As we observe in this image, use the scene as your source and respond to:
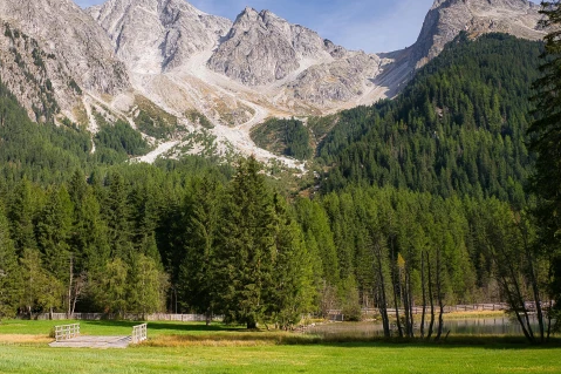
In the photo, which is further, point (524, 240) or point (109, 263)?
point (109, 263)

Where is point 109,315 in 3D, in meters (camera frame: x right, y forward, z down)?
(-25.17, 70.94, 18.90)

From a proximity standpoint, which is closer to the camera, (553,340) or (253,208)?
(553,340)

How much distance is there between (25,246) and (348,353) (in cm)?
6154

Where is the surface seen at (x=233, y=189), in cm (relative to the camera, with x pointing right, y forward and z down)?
(-517, 5286, 25)

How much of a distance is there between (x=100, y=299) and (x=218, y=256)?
2764cm

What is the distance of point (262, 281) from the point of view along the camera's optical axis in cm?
4992

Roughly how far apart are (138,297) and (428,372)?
5093 cm

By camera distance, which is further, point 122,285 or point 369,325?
point 369,325

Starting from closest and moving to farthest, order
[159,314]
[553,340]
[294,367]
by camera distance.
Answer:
[294,367], [553,340], [159,314]

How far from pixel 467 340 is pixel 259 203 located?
23850mm

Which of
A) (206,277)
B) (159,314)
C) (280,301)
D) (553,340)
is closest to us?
(553,340)

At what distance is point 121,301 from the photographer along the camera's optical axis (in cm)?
6549

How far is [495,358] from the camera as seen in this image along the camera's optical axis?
23550 mm

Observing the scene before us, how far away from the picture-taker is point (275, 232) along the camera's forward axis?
169 ft

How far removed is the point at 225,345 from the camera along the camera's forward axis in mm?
35640

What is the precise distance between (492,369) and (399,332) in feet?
82.1

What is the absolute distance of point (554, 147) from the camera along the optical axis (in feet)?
96.9

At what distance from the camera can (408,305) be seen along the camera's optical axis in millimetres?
45279

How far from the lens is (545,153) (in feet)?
99.1

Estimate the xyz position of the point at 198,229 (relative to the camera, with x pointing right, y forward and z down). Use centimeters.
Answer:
(-1122, 6618, 569)

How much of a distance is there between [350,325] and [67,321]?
41311mm

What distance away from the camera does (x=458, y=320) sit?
84.7 metres
